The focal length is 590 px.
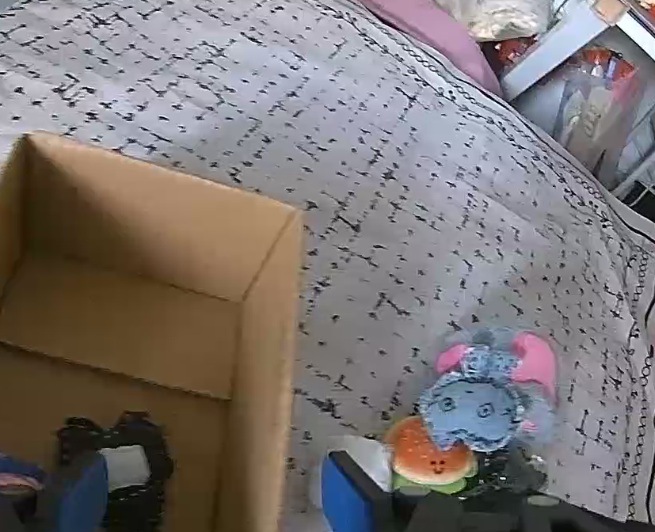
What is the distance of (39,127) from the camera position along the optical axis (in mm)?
397

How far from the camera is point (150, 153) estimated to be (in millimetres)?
417

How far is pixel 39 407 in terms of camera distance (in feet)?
0.911

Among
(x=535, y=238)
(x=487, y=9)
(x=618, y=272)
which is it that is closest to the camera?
(x=535, y=238)

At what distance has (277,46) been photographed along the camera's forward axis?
0.588 metres

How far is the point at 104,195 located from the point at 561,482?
1.291ft

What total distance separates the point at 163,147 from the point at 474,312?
0.277 m

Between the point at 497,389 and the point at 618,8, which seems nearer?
the point at 497,389

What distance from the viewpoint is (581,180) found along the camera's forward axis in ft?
2.387

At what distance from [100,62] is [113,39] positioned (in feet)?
0.137

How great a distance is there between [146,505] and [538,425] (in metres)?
0.241

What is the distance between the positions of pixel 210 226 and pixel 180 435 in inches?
4.55

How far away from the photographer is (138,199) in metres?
0.300

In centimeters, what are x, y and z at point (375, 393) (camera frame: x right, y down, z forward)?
(3.3, 8.2, 38.1)

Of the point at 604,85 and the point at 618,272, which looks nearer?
the point at 618,272

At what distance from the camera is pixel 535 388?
0.351 meters

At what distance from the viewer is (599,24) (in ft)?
2.278

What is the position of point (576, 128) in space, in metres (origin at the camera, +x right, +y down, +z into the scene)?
(0.489, -0.269, 1.054)

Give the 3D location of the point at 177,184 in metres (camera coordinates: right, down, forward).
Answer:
(-0.075, -0.043, 0.294)

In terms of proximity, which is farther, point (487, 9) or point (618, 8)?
point (487, 9)

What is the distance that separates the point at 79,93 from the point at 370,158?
0.264m

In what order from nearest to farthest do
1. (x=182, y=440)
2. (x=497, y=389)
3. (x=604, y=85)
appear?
(x=182, y=440)
(x=497, y=389)
(x=604, y=85)

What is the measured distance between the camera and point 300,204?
45.3 centimetres
